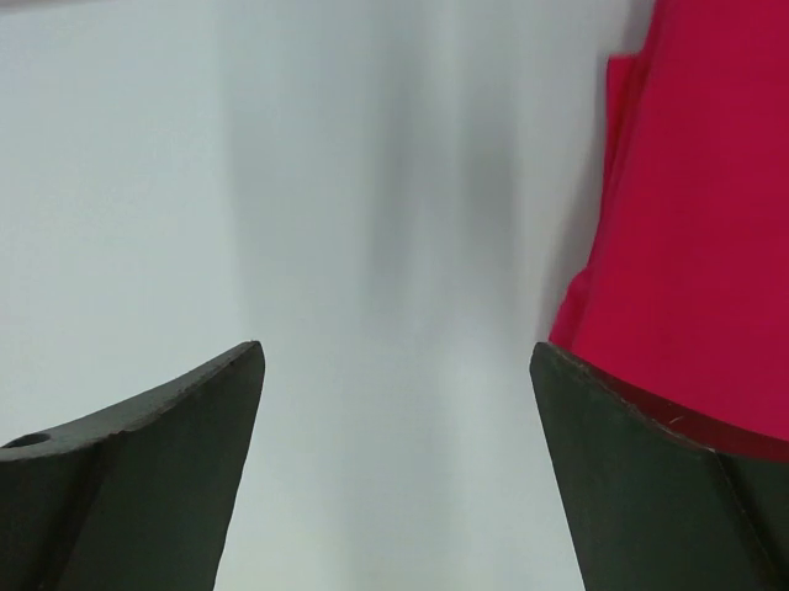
Operator: Need the left-right offset of the cloth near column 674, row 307 wrt the fingertips. [centimetres] Return JSON. Positive means right.
Robot: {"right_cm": 12.6}
Operator: Still short of the cloth after the jaws advance 2 cm straight ahead? Return JSON.
Robot: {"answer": true}
